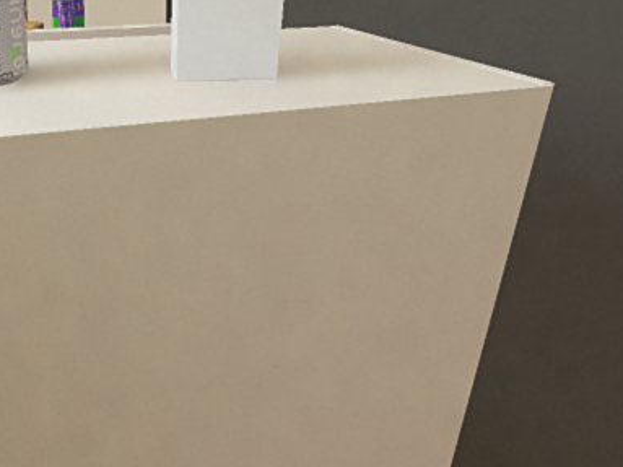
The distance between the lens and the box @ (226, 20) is 0.432 metres.
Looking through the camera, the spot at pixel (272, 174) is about 0.405 metres away.
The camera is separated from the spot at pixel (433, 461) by 0.610 metres.
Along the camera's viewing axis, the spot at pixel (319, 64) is 0.513 metres out.
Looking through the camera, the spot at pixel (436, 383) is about 0.567 metres away.
